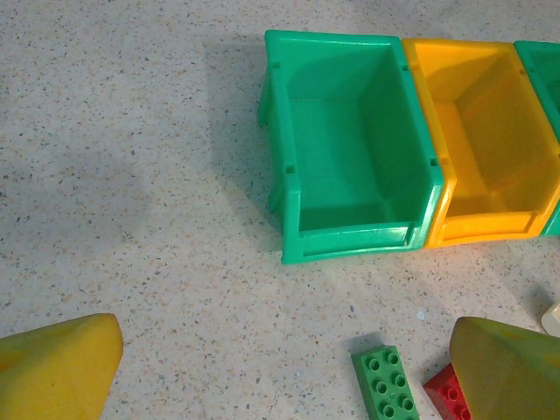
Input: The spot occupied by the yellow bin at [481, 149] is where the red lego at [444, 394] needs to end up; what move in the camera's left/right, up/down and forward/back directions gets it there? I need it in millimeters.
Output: 86 right, 206 up and 98 forward
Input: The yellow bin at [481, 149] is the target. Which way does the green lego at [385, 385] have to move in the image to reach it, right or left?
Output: right
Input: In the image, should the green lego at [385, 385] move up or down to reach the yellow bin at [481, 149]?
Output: up
